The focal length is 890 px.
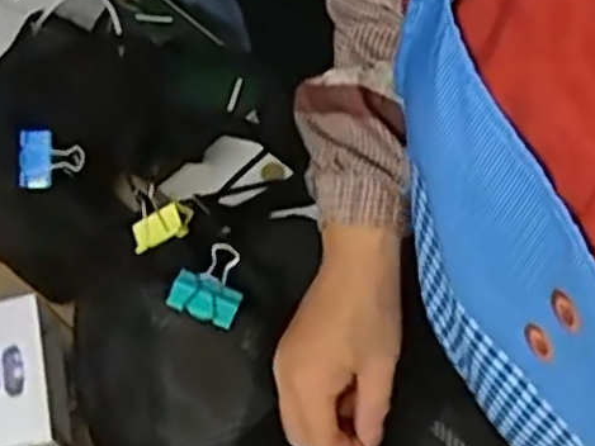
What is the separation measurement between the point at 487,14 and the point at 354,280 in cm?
21.9

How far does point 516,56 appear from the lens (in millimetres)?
291

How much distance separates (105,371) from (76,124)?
214 mm

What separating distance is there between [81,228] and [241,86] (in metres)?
0.20

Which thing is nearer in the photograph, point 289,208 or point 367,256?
point 367,256

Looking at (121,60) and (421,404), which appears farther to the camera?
(121,60)

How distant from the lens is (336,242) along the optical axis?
1.652ft

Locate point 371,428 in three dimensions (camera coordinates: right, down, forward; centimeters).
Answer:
(4.1, 11.6, 50.0)

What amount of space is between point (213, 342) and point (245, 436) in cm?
6.3

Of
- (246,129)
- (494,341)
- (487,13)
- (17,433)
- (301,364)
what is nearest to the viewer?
(487,13)

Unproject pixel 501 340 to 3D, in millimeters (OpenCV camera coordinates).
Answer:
(87, 50, 377)

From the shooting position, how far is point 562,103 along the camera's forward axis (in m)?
0.29

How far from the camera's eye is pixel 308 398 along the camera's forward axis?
1.575ft

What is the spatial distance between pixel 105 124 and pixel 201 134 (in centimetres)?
8.6

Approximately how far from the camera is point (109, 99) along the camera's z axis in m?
0.71

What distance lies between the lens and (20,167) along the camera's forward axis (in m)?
0.65

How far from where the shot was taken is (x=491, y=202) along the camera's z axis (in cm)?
33.7

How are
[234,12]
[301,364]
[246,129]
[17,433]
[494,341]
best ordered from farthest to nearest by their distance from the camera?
[234,12] > [246,129] > [17,433] > [301,364] > [494,341]

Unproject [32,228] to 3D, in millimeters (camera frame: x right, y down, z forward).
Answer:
(-192, 4, 667)

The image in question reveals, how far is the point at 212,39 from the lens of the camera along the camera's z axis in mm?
849

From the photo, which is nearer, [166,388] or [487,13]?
[487,13]

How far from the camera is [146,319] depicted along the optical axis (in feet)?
1.80

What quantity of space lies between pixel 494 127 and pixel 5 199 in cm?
44.0
